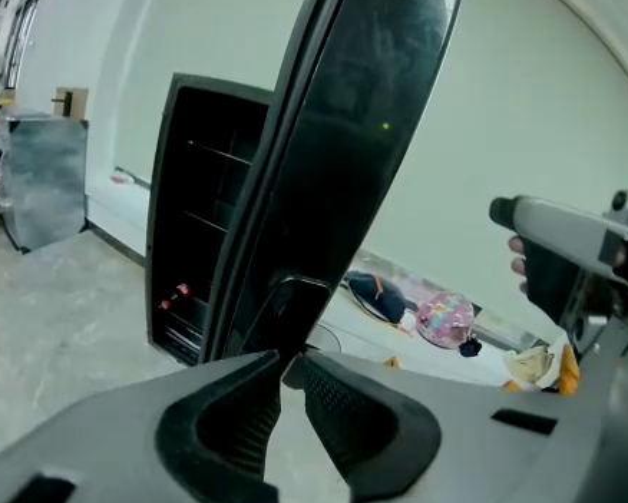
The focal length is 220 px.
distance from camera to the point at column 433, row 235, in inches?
40 in
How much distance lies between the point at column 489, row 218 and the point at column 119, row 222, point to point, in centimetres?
213 cm
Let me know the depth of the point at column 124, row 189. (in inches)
45 in
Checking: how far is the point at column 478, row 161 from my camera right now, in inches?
34 in
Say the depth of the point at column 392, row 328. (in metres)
1.04 m
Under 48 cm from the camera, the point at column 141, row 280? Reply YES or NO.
NO
